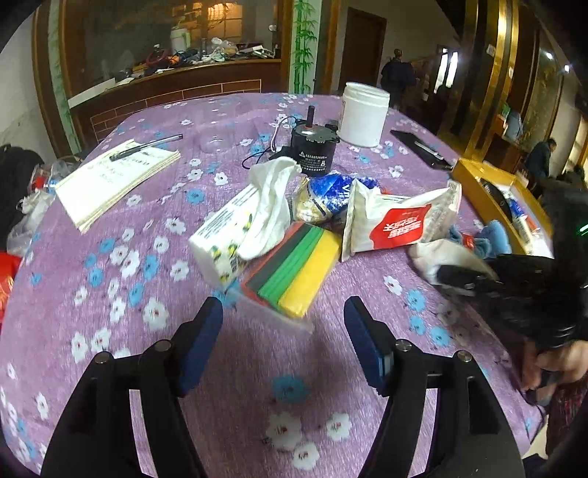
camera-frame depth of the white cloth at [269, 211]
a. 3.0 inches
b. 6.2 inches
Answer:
b
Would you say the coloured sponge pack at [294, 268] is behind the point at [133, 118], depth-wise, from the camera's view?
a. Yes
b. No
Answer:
b
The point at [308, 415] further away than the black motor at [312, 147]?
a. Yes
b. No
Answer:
b
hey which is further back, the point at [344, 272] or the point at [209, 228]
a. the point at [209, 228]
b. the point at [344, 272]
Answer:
b
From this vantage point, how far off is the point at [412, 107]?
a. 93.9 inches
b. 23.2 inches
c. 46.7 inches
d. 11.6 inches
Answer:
a
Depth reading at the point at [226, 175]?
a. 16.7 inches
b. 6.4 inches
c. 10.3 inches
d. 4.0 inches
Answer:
c
